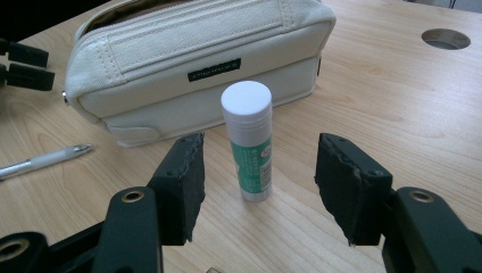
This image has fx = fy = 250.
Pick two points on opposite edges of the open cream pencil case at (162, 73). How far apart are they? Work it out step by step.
True size ≈ 21.0 cm
Endpoints: (66, 73), (318, 73)
Size in the image = 318 - 66 = 252 px
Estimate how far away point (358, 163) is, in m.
0.076
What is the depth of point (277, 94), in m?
0.239
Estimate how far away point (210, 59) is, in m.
0.170
